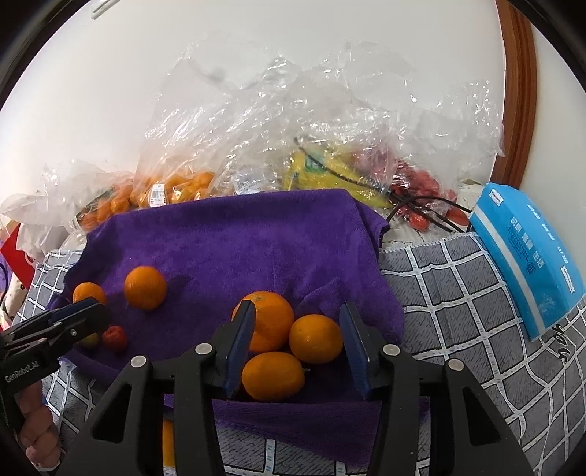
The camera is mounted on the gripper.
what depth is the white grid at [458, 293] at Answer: 158 millimeters.
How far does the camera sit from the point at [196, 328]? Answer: 159 millimeters.
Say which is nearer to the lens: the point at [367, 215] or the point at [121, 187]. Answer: The point at [367, 215].
